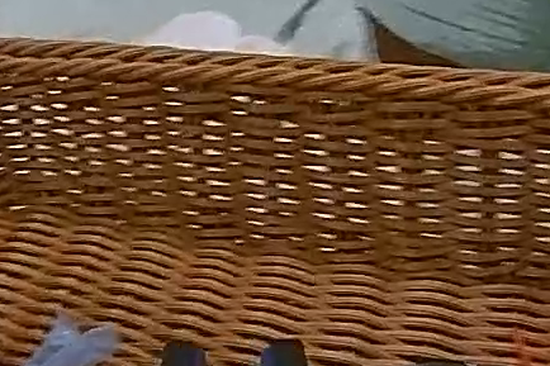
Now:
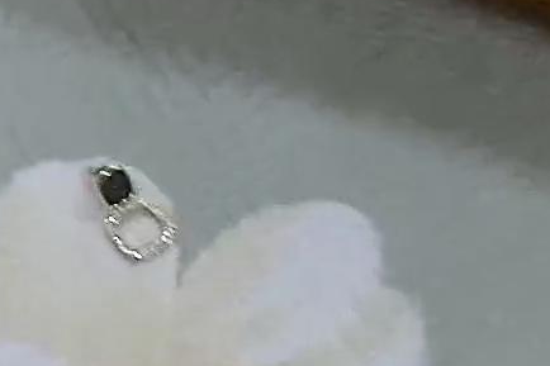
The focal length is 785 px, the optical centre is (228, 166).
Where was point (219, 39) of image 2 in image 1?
out of view
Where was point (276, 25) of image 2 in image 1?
out of view
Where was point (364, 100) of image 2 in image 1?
out of view
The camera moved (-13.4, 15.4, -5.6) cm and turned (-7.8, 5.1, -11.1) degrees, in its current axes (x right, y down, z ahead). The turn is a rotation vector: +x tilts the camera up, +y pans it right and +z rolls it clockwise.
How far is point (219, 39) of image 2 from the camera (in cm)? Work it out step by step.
Same point in image 1: out of view, so can't triangulate
Depth by eye: about 23.3 cm
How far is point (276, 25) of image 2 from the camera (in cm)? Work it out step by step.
Same point in image 1: out of view, so can't triangulate
Depth by eye: about 23.6 cm
